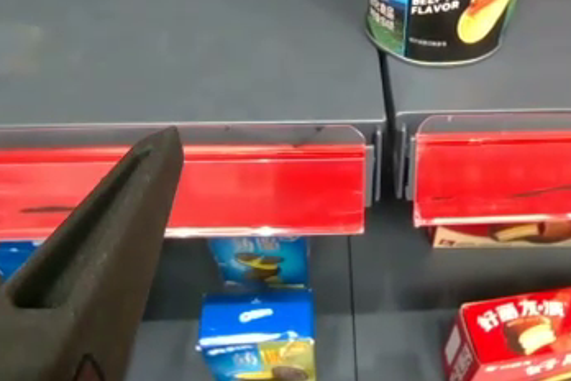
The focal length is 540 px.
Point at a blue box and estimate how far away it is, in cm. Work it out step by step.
Position in the image: (255, 347)
Endpoints: (197, 343), (312, 338)
Apparent size = √((312 − 197)² + (343 − 338)²) = 115 px
True size ≈ 9.2 cm
Depth = focal length × true size / apparent size = 540 × 9.2 / 115 = 43.2 cm
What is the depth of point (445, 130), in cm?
21.0
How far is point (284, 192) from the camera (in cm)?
21.5
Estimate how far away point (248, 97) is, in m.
0.220
